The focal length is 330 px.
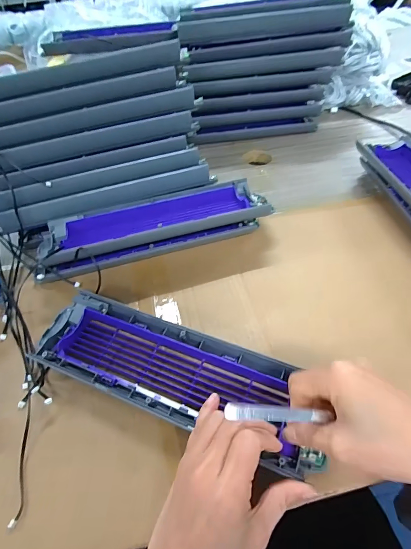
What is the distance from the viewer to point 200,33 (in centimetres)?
52.4

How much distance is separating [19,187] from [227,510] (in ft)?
1.28

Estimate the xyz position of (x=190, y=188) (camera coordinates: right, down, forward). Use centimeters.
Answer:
(-2.1, -11.9, 45.9)

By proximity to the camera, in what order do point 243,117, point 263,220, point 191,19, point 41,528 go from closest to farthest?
point 41,528 < point 263,220 < point 191,19 < point 243,117

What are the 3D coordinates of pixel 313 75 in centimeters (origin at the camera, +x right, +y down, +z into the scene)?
(19.7, -36.1, 59.9)

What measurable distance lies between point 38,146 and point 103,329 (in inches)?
9.74

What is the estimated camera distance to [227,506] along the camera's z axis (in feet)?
0.65

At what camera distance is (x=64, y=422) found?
0.30 m

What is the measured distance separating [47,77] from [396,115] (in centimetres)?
68.3

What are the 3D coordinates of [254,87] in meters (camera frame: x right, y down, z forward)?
(0.089, -0.339, 0.598)

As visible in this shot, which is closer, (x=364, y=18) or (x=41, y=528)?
(x=41, y=528)

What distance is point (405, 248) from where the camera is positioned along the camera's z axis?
414 mm

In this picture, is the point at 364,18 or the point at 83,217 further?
the point at 364,18

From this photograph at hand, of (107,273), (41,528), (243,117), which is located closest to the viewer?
(41,528)

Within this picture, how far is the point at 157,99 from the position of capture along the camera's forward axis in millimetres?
433

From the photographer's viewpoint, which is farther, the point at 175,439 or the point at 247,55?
the point at 247,55

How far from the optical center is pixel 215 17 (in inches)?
20.55

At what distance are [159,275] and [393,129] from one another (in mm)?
561

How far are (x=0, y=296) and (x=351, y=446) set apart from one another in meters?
0.40

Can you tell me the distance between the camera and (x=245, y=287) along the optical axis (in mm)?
394

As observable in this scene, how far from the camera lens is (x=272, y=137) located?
65.4 centimetres

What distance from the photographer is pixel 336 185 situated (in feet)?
1.77
